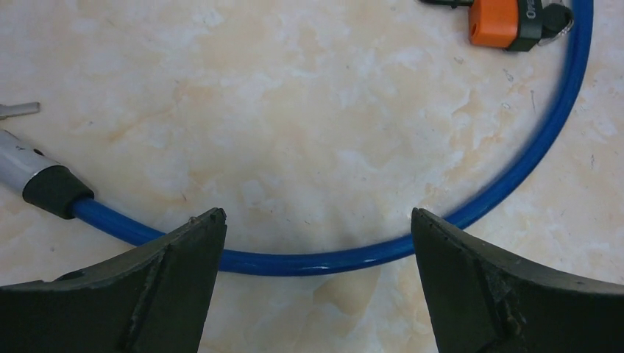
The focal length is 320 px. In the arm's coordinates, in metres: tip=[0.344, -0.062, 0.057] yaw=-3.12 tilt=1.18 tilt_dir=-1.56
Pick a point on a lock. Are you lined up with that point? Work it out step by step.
Lock: pixel (512, 23)
Spot straight below the gripper: (315, 231)
Error right in the image ≈ 0.134 m
Error up in the image ≈ 0.139 m
Image right, in the arm's axes = (cos(yaw), sin(yaw)) = (cos(-3.12), sin(-3.12)) = (-1.000, -0.022)
Image up, in the arm's axes = (-sin(yaw), cos(yaw)) = (0.022, -1.000)
Move = error right · image right + error up · image up = 0.134 · (-1.000, -0.022) + 0.139 · (0.022, -1.000) = (-0.131, -0.142) m
New position = tip + move = (0.344, -0.062) + (-0.131, -0.142) = (0.213, -0.204) m
Distance to move = √((-0.131)² + (-0.142)²) = 0.193 m
Lined up (within 0.02 m)? 0.193 ≥ 0.02, so no
